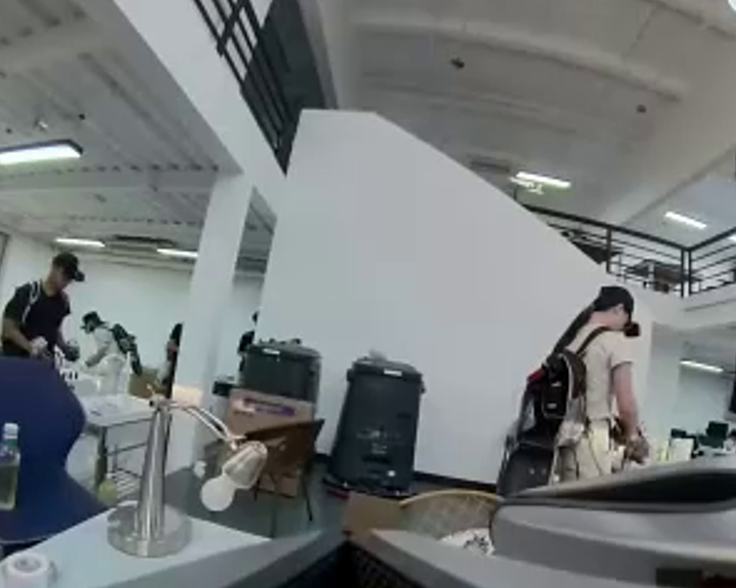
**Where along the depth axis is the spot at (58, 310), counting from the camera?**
roughly 2.17 meters

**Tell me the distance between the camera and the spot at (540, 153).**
roughly 6.41 meters

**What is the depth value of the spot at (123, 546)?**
roughly 0.44 meters

